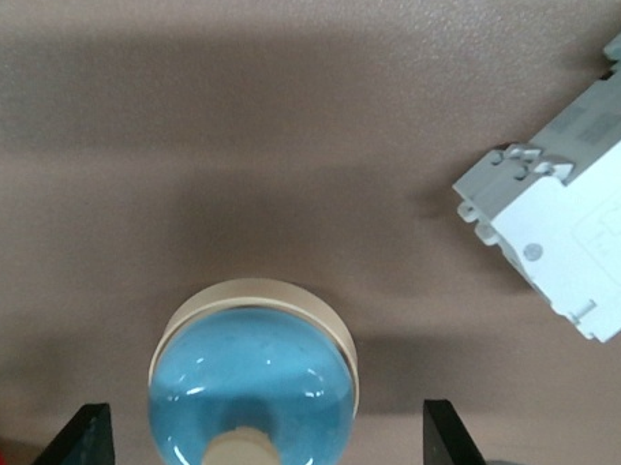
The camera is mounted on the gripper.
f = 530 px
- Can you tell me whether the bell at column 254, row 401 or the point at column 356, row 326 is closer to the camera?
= bell at column 254, row 401
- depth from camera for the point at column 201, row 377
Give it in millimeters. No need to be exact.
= 135
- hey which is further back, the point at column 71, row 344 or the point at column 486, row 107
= point at column 71, row 344
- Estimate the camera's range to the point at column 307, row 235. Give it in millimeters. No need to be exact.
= 154
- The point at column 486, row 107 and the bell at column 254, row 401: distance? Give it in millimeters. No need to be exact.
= 98
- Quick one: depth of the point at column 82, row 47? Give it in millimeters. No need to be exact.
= 136
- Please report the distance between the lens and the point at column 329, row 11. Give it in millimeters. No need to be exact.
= 134
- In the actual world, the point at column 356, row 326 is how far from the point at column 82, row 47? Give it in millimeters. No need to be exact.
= 111
